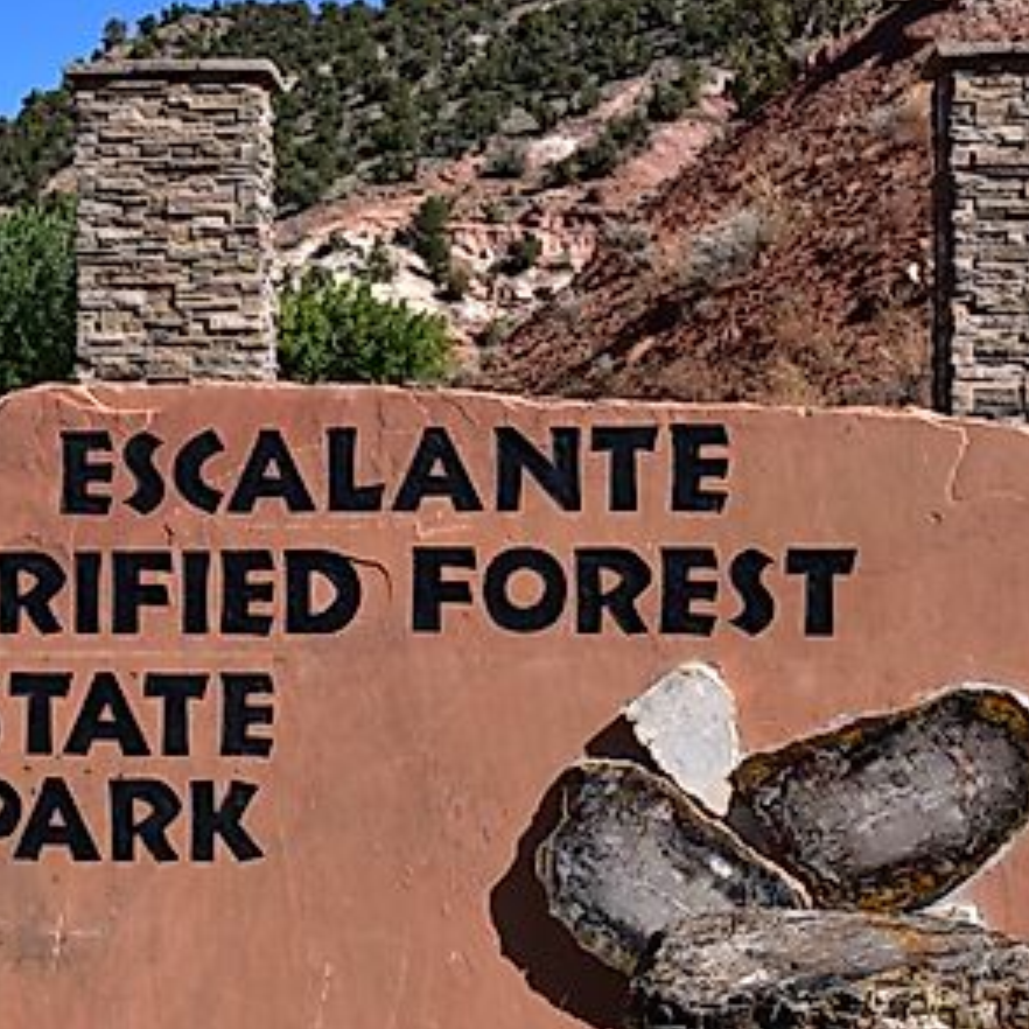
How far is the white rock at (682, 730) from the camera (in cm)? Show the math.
Edges: (637, 695), (724, 816)
Actual span ~ 31.5 cm
Apparent span = sqrt((724 - 637)**2 + (816 - 695)**2) = 149 px
Focal length ~ 2760 px
Depth = focal length * actual span / apparent span = 2760 * 31.5 / 149 = 583.5 cm
